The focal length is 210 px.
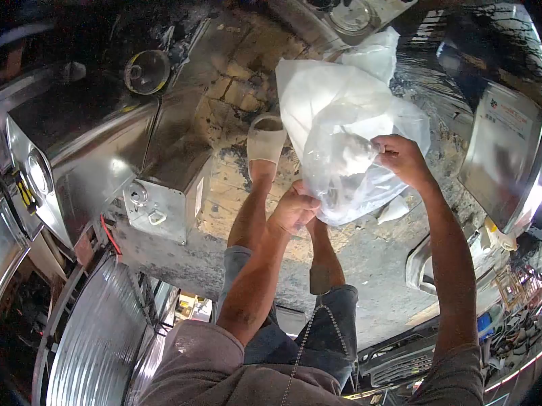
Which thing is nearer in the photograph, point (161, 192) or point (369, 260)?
point (161, 192)

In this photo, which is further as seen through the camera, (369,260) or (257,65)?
(369,260)

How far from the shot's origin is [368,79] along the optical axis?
405 mm

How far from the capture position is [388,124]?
469mm

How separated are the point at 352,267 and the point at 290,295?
504 millimetres

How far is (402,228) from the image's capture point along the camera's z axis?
93.5cm

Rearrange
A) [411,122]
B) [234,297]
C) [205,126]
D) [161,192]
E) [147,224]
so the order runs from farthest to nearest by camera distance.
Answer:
[205,126], [147,224], [161,192], [411,122], [234,297]

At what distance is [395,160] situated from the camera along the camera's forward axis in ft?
1.180

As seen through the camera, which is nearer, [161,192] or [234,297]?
[234,297]

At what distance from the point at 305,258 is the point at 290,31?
1052mm

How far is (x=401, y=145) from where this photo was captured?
1.168 ft

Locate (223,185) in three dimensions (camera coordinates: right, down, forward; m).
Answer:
(-0.197, -0.071, 0.851)

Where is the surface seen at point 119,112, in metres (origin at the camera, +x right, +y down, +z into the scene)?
(-0.309, -0.184, 0.312)

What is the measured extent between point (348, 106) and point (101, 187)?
3.892ft

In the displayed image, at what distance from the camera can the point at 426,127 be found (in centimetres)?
35.9

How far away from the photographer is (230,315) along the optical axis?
0.349 m

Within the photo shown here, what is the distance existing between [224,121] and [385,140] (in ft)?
1.753

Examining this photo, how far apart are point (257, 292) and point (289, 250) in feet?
2.435

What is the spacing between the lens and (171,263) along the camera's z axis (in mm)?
1272

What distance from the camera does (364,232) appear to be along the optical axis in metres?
0.968

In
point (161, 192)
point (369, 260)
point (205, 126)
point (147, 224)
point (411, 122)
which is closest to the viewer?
point (411, 122)

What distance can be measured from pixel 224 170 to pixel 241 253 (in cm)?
41.9

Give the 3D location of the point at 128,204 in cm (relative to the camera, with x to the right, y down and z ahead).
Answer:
(-47.0, 0.6, 57.2)
